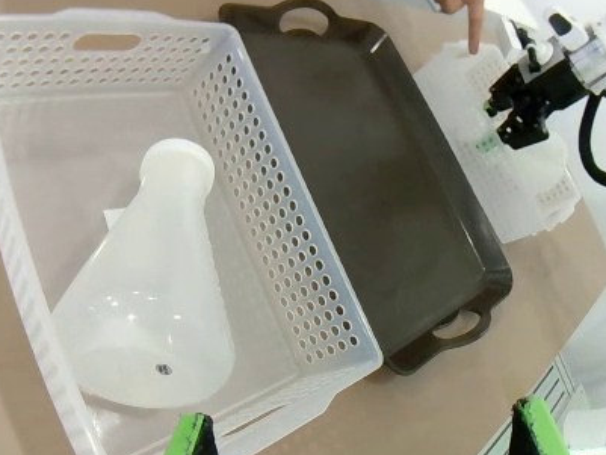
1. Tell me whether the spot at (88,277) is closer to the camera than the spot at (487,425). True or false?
true
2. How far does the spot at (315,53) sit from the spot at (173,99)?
Somewhere around 22.1cm.
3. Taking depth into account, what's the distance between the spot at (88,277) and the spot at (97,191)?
It comes to 11.5cm.
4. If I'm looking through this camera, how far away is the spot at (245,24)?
Approximately 53.8cm.
